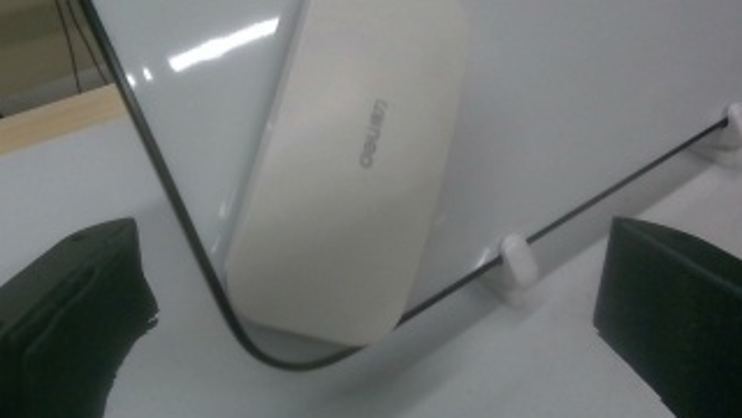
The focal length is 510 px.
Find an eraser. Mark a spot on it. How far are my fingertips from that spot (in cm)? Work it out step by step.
Where the fingertips would meet: pixel (360, 240), depth ≈ 11.4 cm
Eraser: pixel (348, 147), depth ≈ 16.4 cm
Forward = object depth - fingertip depth = 16.4 - 11.4 = 5.0 cm
Right of the fingertips ≈ 0.0 cm
Down from the fingertips ≈ -2.7 cm
Total distance = √(forward² + right² + down²) = √(5.0² + 0.0² + (-2.7)²) = 5.7 cm
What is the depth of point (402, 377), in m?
0.206
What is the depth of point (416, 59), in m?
0.175
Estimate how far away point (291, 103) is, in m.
0.158
